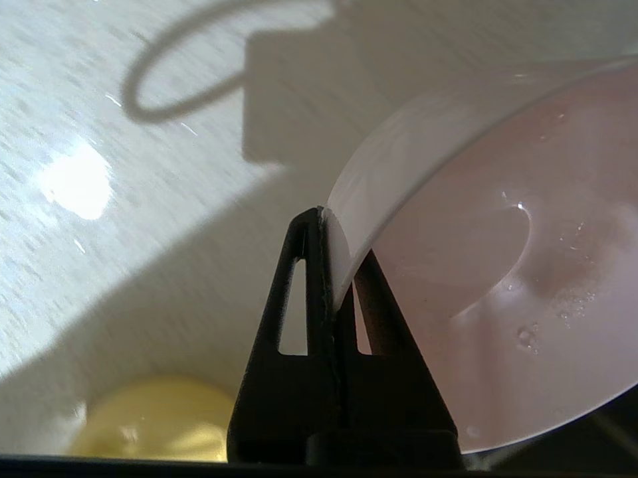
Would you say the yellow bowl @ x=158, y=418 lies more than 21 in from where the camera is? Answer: no
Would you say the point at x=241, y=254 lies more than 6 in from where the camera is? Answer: yes
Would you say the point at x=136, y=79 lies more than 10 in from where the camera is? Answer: no
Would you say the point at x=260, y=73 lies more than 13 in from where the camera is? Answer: no
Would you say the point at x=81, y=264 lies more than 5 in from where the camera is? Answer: yes
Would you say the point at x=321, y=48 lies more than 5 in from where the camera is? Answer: yes
